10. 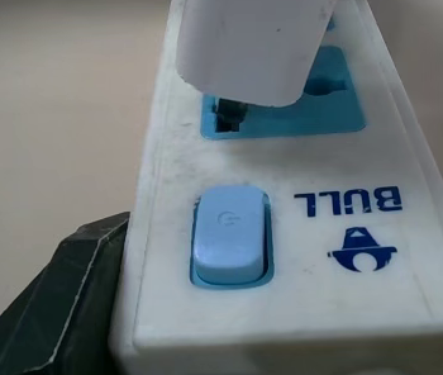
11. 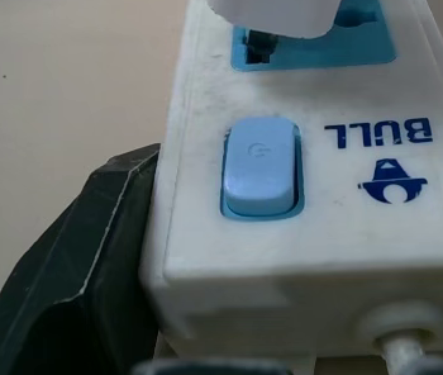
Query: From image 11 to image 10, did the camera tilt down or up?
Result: up
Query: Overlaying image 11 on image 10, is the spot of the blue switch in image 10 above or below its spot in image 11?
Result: below
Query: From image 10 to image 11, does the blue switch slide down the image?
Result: no
